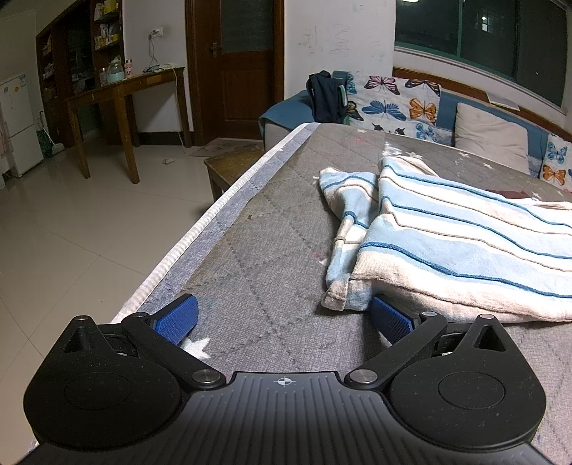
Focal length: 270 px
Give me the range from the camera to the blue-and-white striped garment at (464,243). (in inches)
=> Approximately 6.5 inches.
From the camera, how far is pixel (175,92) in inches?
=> Around 79.5 inches.
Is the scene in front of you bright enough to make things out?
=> Yes, the scene is well lit and things are easy to make out.
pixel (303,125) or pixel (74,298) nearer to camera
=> That's pixel (303,125).
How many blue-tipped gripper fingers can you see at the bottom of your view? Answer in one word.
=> Two
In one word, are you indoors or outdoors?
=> Indoors
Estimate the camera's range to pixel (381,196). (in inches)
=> The camera is 8.0 inches from pixel (381,196).
